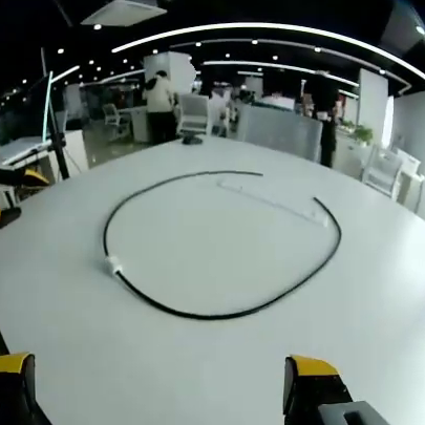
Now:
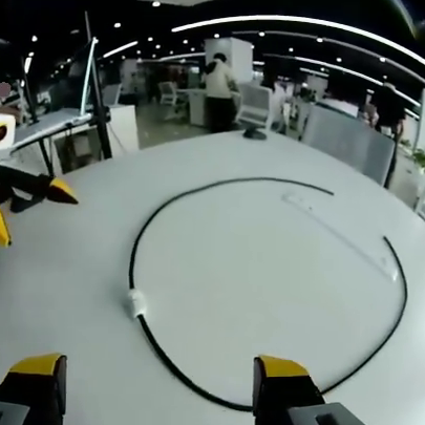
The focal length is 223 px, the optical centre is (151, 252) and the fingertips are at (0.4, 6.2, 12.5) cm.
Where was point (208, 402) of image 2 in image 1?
[185, 319]
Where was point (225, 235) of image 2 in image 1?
[173, 215]
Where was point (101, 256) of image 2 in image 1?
[78, 242]
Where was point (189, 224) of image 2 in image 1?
[144, 212]
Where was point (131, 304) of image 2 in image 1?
[109, 266]
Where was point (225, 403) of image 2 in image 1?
[198, 317]
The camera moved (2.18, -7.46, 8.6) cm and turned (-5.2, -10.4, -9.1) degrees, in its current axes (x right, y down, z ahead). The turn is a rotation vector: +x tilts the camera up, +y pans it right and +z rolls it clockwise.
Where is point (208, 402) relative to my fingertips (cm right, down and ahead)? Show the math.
In image 1: (185, 319)
Lens distortion: too large to triangulate
Estimated depth ~ 17.0 cm
Right of the camera ~ 5.4 cm
Down from the camera ~ 14.1 cm
Offset = (right, down, depth) - fingertips = (5.4, 14.1, 17.0) - (0.4, 6.2, 12.5) = (5.0, 7.9, 4.5) cm
Between the fingers? no
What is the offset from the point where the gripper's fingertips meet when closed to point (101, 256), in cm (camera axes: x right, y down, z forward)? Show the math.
In image 1: (78, 242)
Lens distortion: small
Corrected for the turn = (78, 242) rotated by (5.2, 10.4, 9.1) degrees = (124, 214)
Shift in y = 214 - 256 = -42 px
Pixels from centre = 214 - 252 = -38 px
Depth = (focal length * move down - pixels from centre * move ahead) / shift = (223 * (-7.46) - (-38) * 8.6) / (-42) = (-1663.58 - (-326.8)) / (-42) = -1336.78 / (-42) = 31.8 cm
Right of the camera = (x - centre x) * depth / focal length = (101 - 151) * 31.8 / 223 = -7.1 cm
Down from the camera = (y - centre y) * depth / focal length = (256 - 252) * 31.8 / 223 = 0.6 cm
Offset = (right, down, depth) - fingertips = (-7.1, 0.6, 31.8) - (0.4, 6.2, 12.5) = (-7.5, -5.6, 19.3) cm
Between the fingers? no
